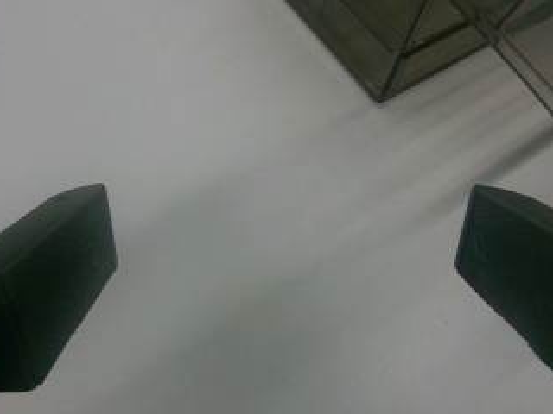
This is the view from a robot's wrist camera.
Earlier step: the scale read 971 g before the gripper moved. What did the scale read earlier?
The scale read 971 g.
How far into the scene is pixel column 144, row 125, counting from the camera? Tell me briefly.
Roughly 0.201 metres.
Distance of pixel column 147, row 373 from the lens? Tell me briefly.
0.153 metres from the camera.
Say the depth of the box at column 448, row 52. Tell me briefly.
I'd say 0.207 metres.
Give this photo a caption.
An open gripper hovers over a pale surface near a see-through, smoky-tinted container.
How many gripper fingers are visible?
Two fingers
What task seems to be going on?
Unclear; perhaps approaching a container
